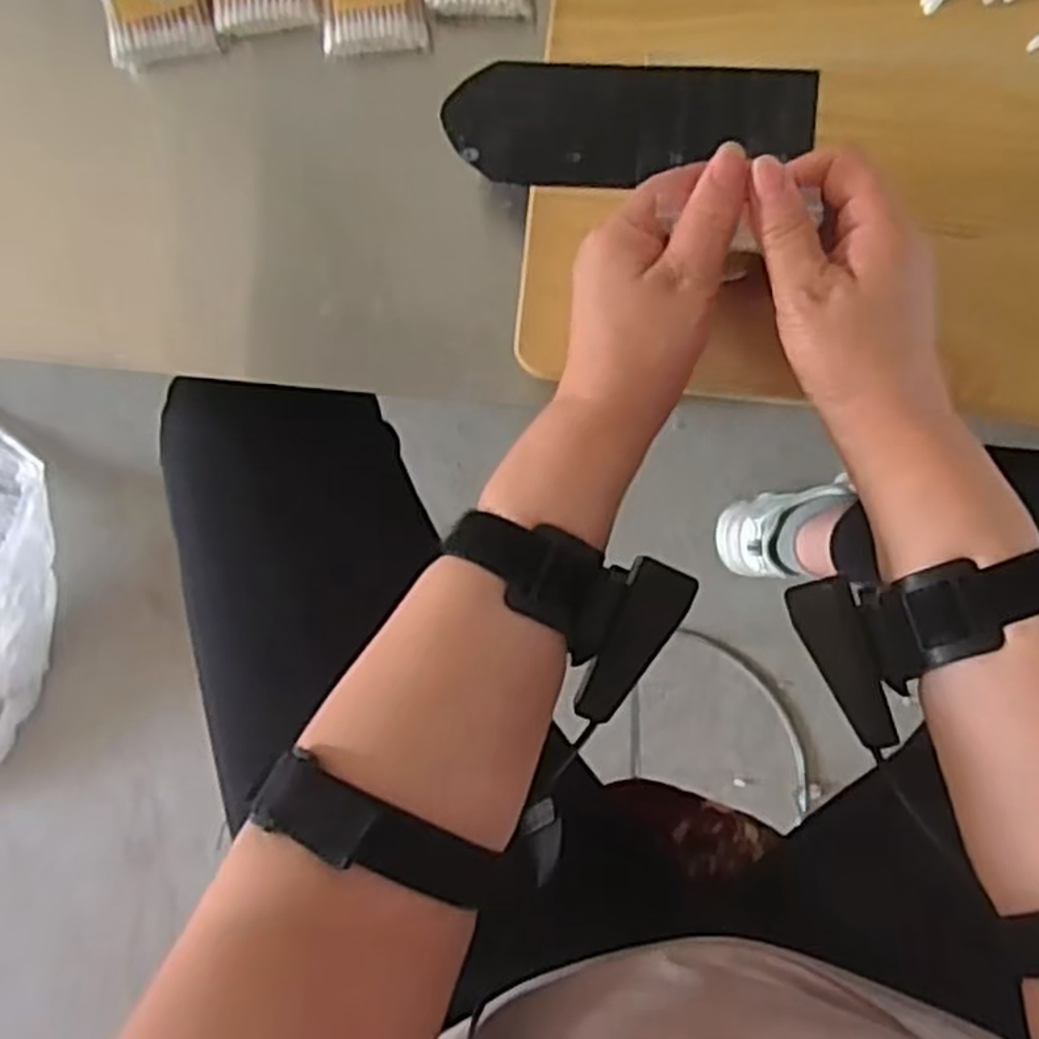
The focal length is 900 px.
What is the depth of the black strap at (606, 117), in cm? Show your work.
Edges: (440, 125), (816, 125)
True size ≈ 18.6 cm
Size in the image = 816 - 440 = 376 px
Depth = focal length × true size / size in the image = 900 × 18.6 / 376 = 44.5 cm
